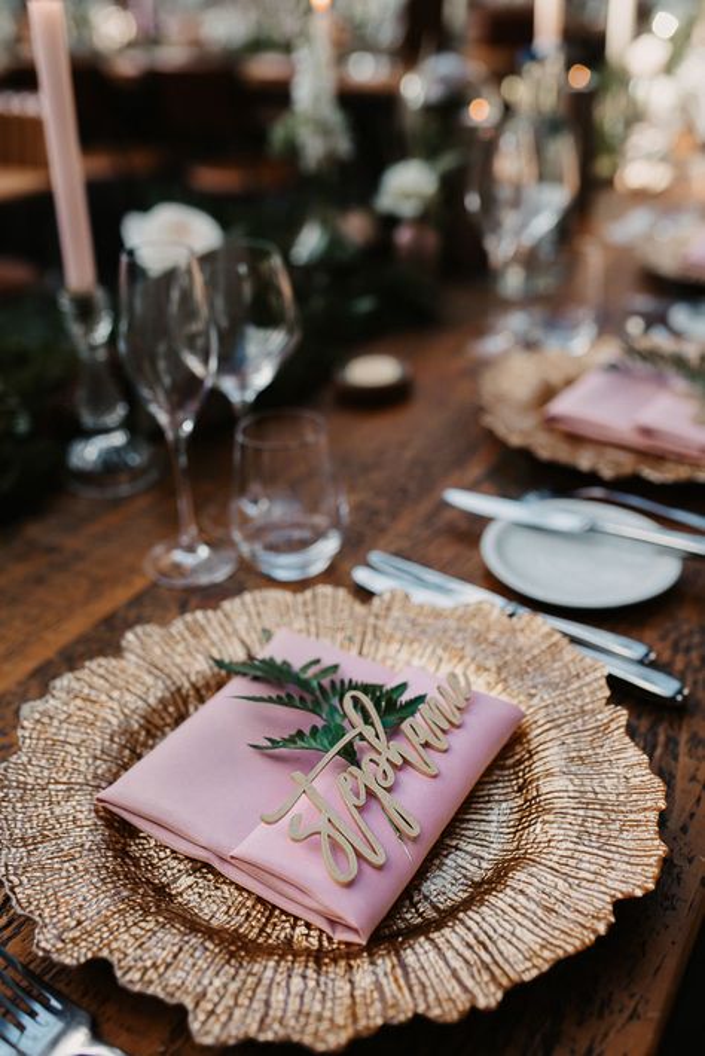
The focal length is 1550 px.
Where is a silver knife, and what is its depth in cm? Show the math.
Location: (610, 661)
Edge pixels: (354, 571), (684, 693)
Size in the image = √((684 - 354)² + (693 - 571)²) = 352 px
Real size ≈ 20.3 cm
Distance = focal length · real size / size in the image = 1550 · 20.3 / 352 = 89.4 cm
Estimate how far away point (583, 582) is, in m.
0.989
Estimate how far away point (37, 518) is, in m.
1.110
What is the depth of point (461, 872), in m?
0.773
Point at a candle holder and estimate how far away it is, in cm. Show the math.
Location: (101, 408)
Edge pixels: (82, 293), (116, 497)
Size in the image = √((116 - 82)² + (497 - 293)²) = 207 px
Real size ≈ 15.4 cm
Distance = focal length · real size / size in the image = 1550 · 15.4 / 207 = 115.3 cm
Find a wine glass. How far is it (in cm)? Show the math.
Location: (173, 385)
Edge pixels: (155, 243), (194, 585)
Size in the image = √((194 - 155)² + (585 - 243)²) = 344 px
Real size ≈ 22.0 cm
Distance = focal length · real size / size in the image = 1550 · 22.0 / 344 = 99.1 cm
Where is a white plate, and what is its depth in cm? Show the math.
Location: (579, 561)
Edge pixels: (481, 551), (680, 571)
Size in the image = √((680 - 481)² + (571 - 551)²) = 200 px
Real size ≈ 13.0 cm
Distance = focal length · real size / size in the image = 1550 · 13.0 / 200 = 100.8 cm
